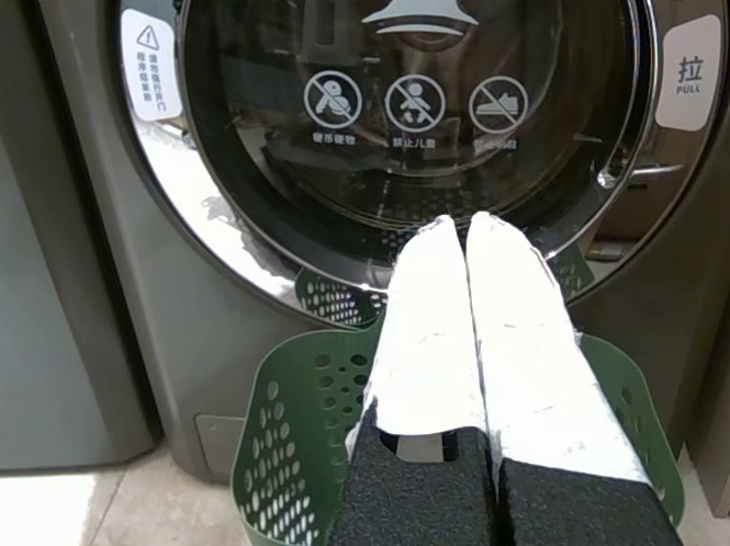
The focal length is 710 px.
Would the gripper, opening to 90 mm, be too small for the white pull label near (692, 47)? Nope
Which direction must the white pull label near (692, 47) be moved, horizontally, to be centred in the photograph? Left
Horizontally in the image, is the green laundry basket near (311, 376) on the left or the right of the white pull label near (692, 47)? Left
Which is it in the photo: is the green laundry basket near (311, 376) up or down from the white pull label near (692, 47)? Down
